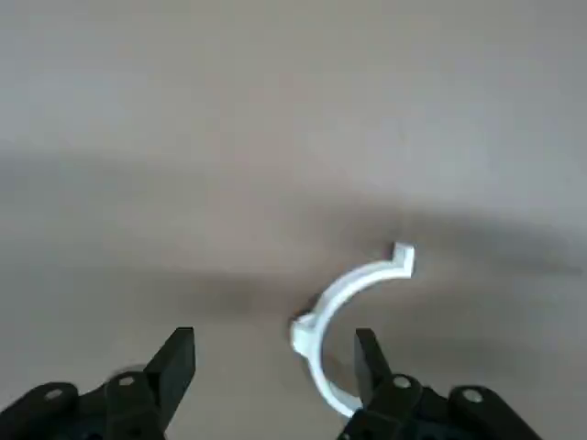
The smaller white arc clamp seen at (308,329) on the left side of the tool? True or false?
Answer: False
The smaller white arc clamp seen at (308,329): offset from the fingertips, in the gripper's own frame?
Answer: Right: 1.6 cm; down: 3.8 cm; forward: 9.8 cm
